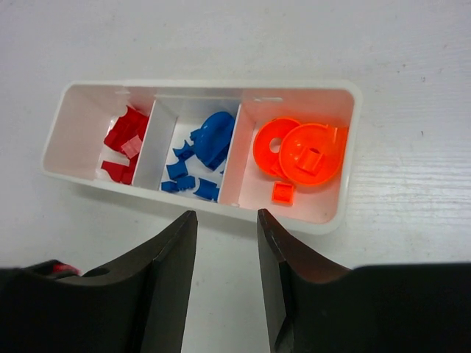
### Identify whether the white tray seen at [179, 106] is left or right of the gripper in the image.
From what I can see, left.

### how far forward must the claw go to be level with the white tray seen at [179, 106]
14.4 cm along the approach axis.

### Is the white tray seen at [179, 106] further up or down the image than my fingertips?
The white tray seen at [179, 106] is further up in the image.

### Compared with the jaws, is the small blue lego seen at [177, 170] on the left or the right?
Left, as far as I can tell.

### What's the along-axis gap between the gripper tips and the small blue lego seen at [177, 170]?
Estimated 10.0 cm.

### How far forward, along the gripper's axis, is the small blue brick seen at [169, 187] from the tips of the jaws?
The small blue brick seen at [169, 187]: 8.4 cm.

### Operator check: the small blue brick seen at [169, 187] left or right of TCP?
Going by the photo, left.

